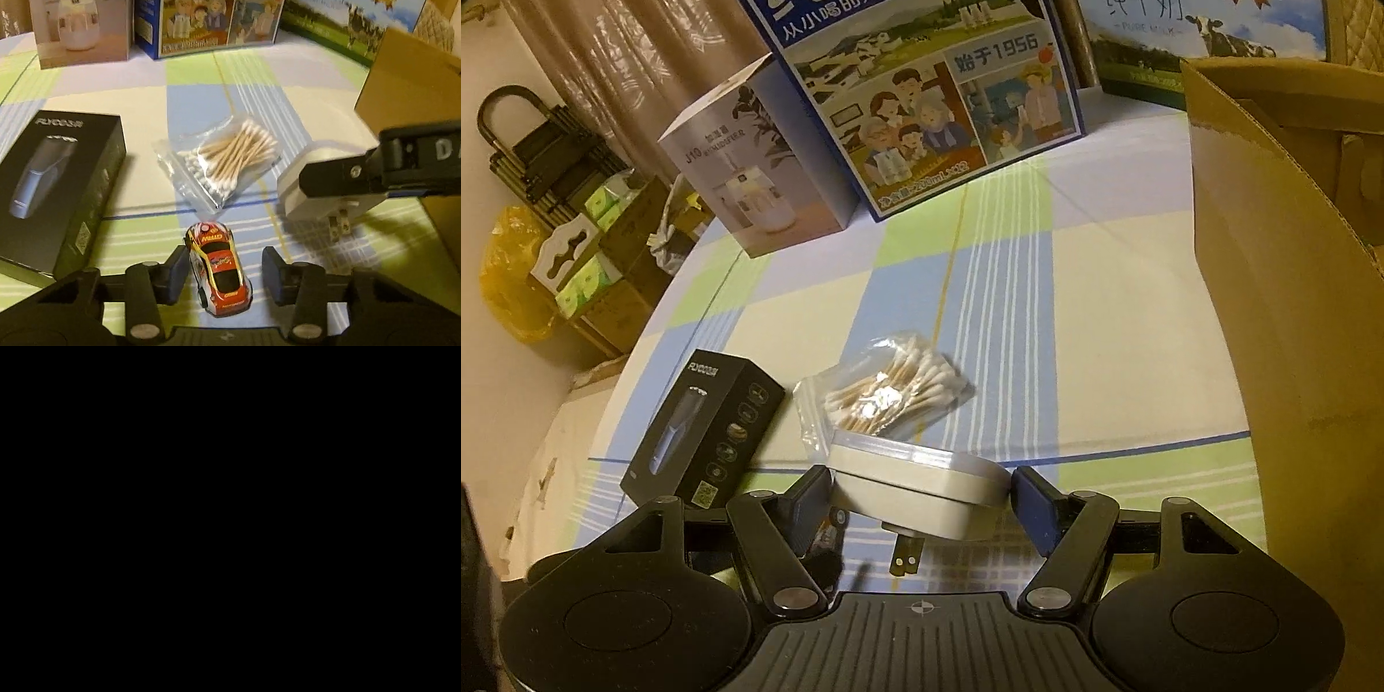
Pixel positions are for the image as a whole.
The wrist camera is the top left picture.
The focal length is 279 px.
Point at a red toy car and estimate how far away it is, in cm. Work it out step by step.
Pixel: (219, 269)
Endpoints: (194, 274), (239, 262)
Span in the image = √((239 − 194)² + (274 − 262)²) = 47 px
Real span ≈ 2.6 cm
Depth = focal length × real span ÷ span in the image = 279 × 2.6 ÷ 47 = 15.4 cm
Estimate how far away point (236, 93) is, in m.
0.32
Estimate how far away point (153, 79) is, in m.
0.31
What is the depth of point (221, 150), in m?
0.22
